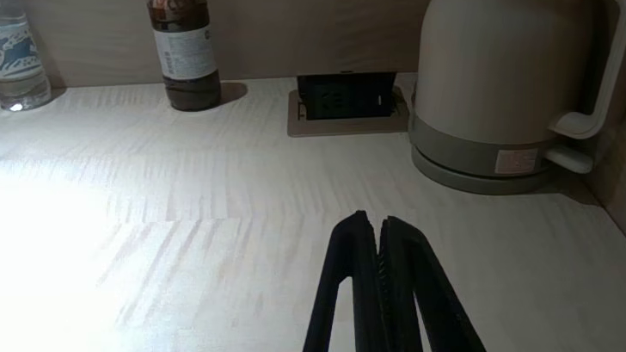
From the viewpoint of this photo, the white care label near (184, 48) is 60.8 centimeters away.
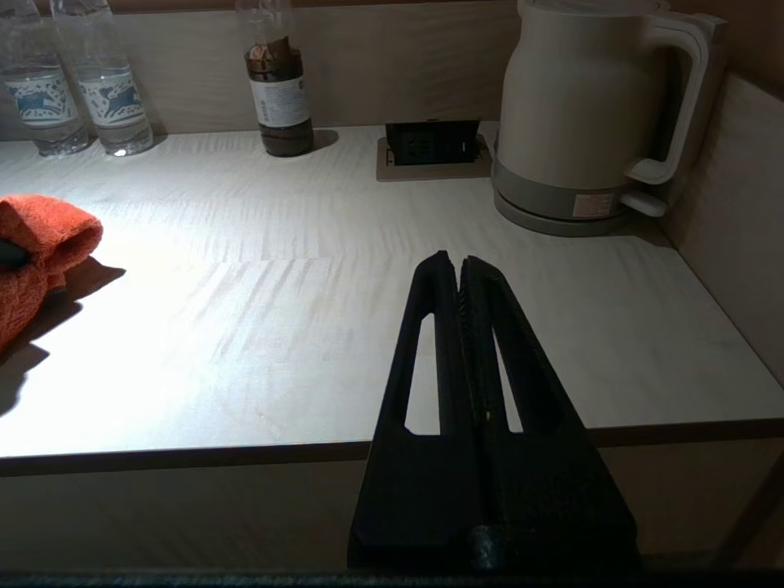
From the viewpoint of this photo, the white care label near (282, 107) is 61.6 centimeters away.
